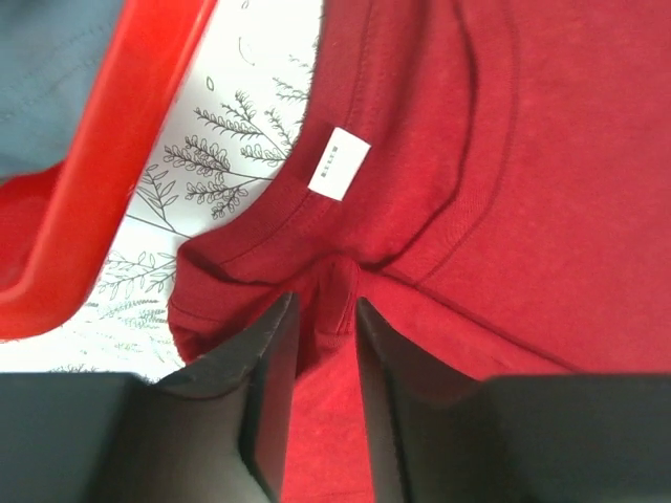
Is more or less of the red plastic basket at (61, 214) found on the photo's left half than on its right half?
More.
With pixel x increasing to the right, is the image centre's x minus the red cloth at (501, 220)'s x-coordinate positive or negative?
Negative.
